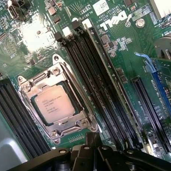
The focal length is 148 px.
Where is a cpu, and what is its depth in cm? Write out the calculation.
Location: (52, 103)
Edges: (46, 88), (61, 118)
Size in pixels = sqrt((61 - 46)**2 + (118 - 88)**2) = 34 px
Physical size ~ 4.1 cm
Distance from the camera = focal length * physical size / size in pixels = 148 * 4.1 / 34 = 17.8 cm
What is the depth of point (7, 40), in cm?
17.8
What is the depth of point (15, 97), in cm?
19.4
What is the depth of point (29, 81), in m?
0.18
